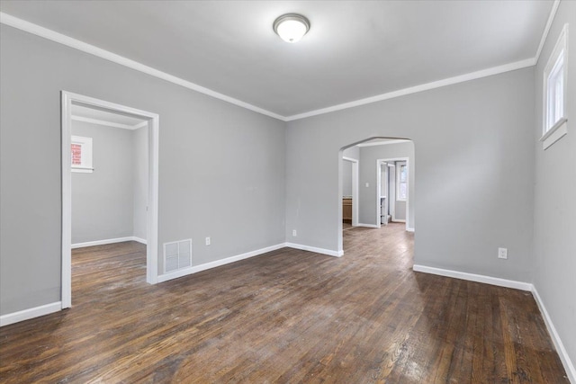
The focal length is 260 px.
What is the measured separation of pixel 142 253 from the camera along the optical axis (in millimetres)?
4805

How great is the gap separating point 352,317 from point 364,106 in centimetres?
326

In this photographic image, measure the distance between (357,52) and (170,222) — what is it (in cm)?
305

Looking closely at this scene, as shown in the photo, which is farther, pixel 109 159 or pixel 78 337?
pixel 109 159

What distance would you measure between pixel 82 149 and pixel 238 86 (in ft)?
12.5

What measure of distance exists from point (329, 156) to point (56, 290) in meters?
4.07

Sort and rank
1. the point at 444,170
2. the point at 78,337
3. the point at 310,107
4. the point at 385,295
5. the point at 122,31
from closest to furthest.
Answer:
the point at 78,337 < the point at 122,31 < the point at 385,295 < the point at 444,170 < the point at 310,107

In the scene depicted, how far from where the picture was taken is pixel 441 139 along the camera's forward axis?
3.63m

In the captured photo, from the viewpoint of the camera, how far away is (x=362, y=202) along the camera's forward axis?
852 centimetres

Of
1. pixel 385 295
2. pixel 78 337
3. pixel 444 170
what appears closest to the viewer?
pixel 78 337

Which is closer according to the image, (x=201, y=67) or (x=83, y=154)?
(x=201, y=67)

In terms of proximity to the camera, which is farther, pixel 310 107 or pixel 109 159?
pixel 109 159

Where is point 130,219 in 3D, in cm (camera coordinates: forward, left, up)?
(598, 359, -63)

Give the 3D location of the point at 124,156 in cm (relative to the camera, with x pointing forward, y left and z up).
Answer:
(589, 366, 81)

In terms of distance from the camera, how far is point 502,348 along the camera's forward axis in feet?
6.52

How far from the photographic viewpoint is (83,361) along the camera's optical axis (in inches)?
71.1

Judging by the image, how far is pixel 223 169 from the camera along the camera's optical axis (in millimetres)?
4141

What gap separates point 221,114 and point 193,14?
1.90 metres

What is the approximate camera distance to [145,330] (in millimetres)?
2213

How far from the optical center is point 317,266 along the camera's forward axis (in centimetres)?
405

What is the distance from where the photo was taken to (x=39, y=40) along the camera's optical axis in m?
2.44

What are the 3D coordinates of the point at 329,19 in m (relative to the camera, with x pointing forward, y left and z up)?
(2.28, -0.36, 1.49)

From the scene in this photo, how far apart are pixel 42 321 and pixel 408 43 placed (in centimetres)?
432
